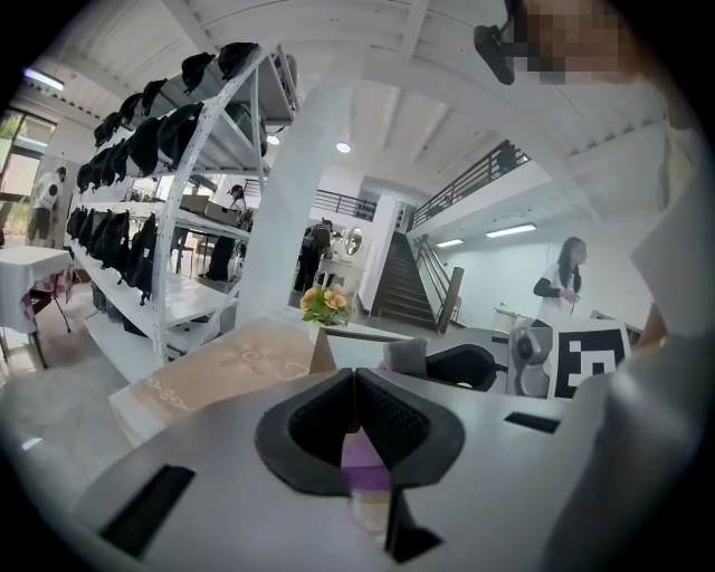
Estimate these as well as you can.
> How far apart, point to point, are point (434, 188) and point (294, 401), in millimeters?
6619 mm
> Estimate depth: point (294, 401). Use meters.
0.063 m
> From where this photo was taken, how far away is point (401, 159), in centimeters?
485.9 cm
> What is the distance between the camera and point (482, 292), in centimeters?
327.3 cm
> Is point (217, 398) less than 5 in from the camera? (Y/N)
N
